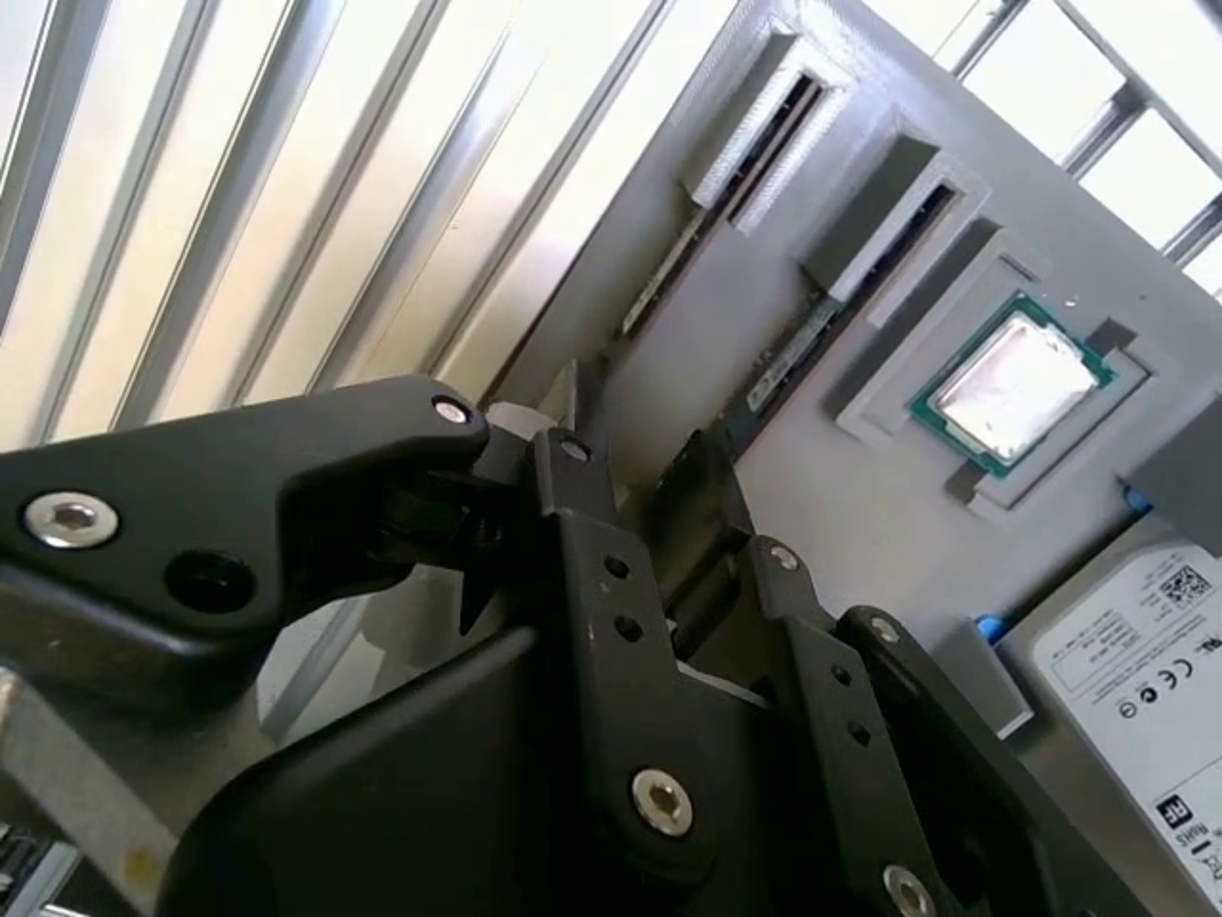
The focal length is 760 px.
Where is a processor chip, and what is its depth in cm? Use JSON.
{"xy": [1020, 373], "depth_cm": 18.2}
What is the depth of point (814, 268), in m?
0.174
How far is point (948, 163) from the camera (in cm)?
14.8
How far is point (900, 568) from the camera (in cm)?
22.5
